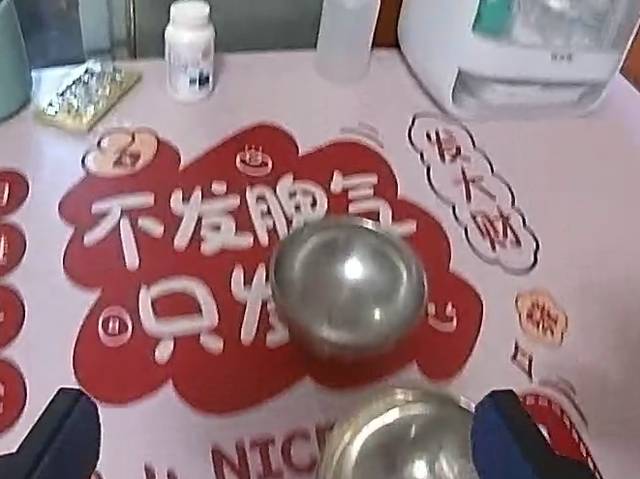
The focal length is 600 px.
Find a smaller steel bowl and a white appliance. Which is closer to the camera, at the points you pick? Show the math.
Smaller steel bowl: pixel (350, 284), depth: about 43.4 cm
White appliance: pixel (549, 57), depth: about 56.8 cm
Compare the depths: 43.4 < 56.8
Closer: smaller steel bowl
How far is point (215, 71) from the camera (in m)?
0.66
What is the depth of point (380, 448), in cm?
33.1
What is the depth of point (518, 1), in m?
0.56
